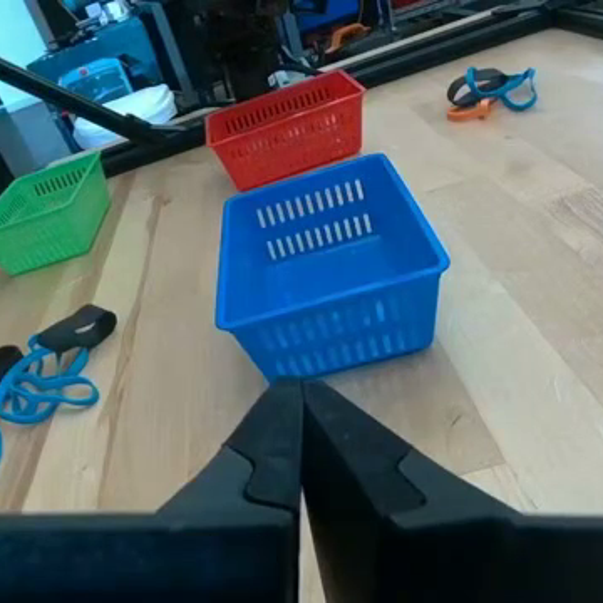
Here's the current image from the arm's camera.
<question>Estimate how far the blue basket located at column 334, row 257 sits to the left or right of the gripper tips. I need it in cm.</question>
<answer>4.7 right</answer>
<question>What depth would a depth sensor at the camera report for the red basket located at column 285, row 133 (cm)? Leave out the unit.</question>
<answer>49.6</answer>
<question>In the gripper's frame, where vertically is the red basket located at column 285, row 133 compared with the gripper's line of pointing (cm)?</question>
<answer>2.9 up</answer>
<question>What's the forward offset of the blue basket located at column 334, row 257 from the fingertips along the tool axis (cm)? Leave out the unit.</question>
<answer>27.4</answer>
